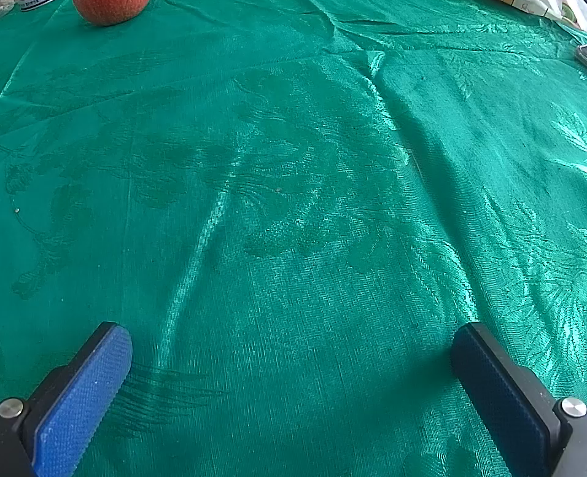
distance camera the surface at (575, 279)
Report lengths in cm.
approx. 12.2 centimetres

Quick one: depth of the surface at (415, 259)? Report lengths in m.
approx. 0.129 metres

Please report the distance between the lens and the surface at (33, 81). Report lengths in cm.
approx. 20.0 centimetres

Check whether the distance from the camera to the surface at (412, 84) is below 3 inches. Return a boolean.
false

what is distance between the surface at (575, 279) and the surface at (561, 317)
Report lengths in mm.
approx. 21 millimetres

